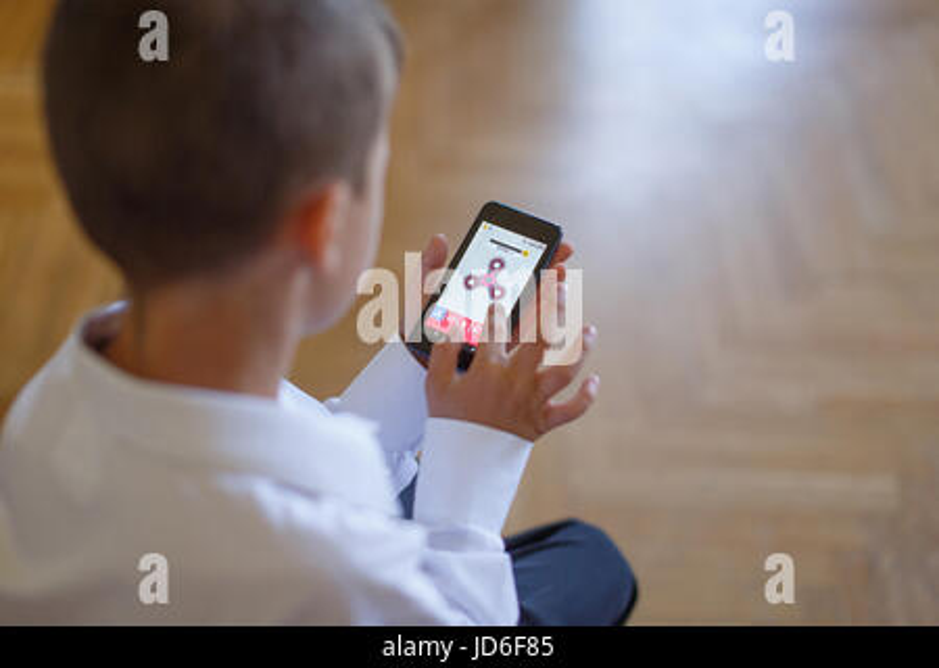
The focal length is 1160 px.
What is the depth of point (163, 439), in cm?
50.7
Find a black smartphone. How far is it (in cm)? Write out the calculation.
Position in the image: (487, 276)
Opposite edges: (422, 358), (535, 218)
Size in the image = sqrt((535 - 422)^2 + (358 - 218)^2) = 180 px
True size: about 11.8 cm
Distance from the camera = focal length * true size / size in the image = 1160 * 11.8 / 180 = 76.0 cm
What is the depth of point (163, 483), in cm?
50.5
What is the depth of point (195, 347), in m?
0.532
